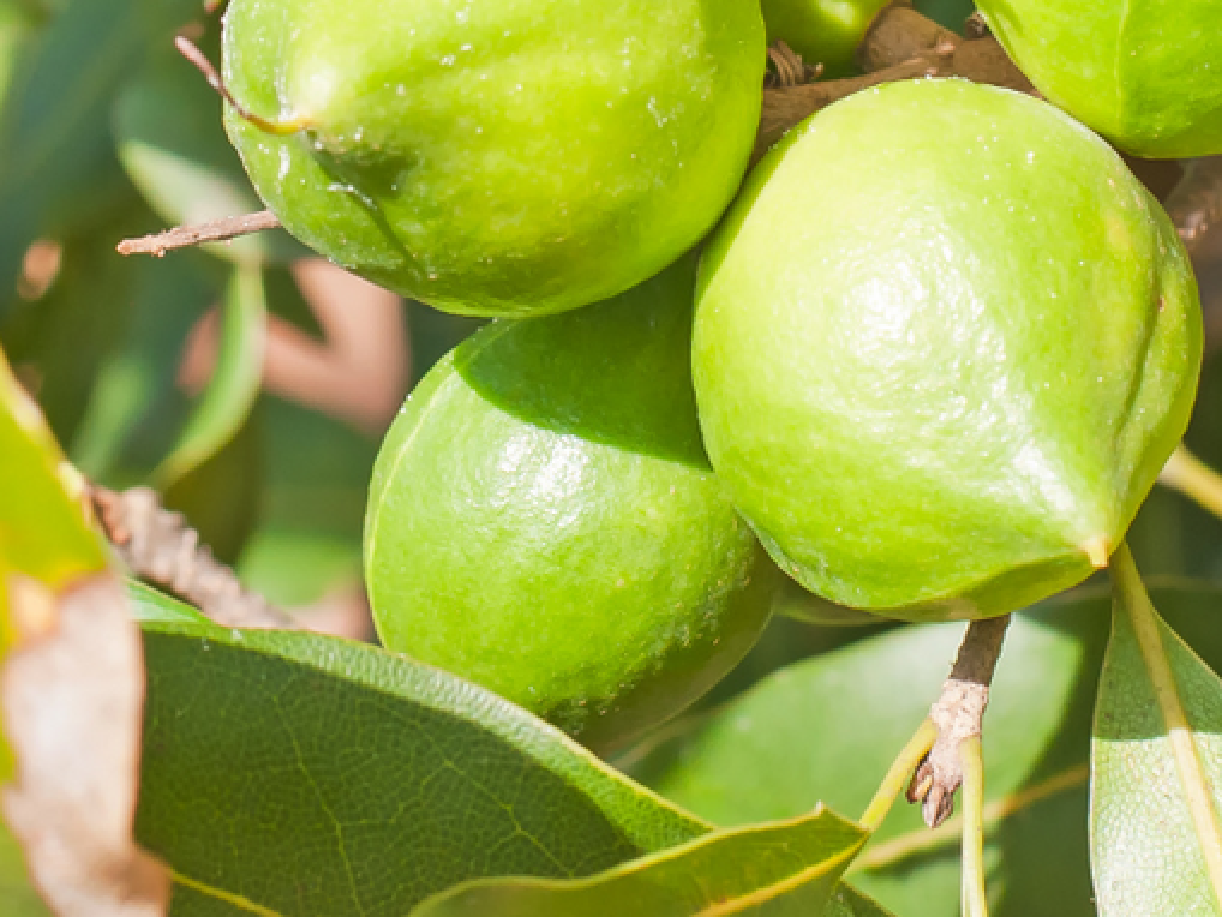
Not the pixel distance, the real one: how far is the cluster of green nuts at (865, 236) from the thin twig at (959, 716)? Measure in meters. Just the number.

0.034

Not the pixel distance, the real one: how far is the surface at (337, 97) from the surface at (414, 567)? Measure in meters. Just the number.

0.040

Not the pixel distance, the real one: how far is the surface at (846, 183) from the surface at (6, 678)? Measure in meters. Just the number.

0.062

